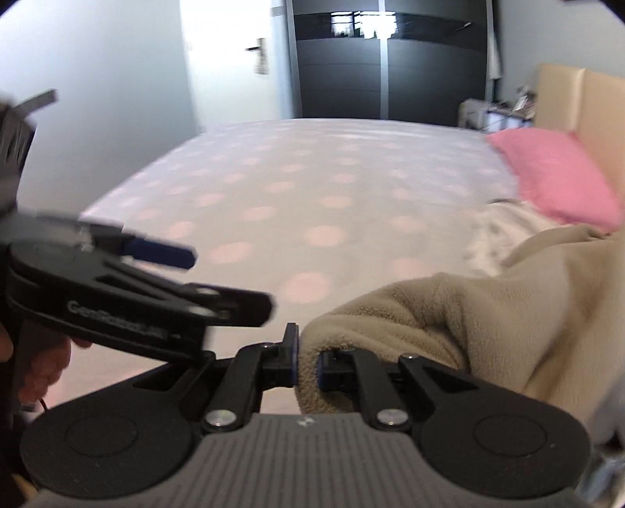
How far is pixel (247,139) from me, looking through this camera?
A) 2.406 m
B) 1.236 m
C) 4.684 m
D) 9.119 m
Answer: B) 1.236 m
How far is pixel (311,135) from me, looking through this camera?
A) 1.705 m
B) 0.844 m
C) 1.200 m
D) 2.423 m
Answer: C) 1.200 m
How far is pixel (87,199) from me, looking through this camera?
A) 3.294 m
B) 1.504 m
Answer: B) 1.504 m
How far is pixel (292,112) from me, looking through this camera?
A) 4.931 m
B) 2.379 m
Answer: B) 2.379 m
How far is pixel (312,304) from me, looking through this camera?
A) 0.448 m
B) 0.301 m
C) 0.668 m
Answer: A) 0.448 m
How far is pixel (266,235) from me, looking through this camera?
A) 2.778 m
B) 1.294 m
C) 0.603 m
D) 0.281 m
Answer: C) 0.603 m
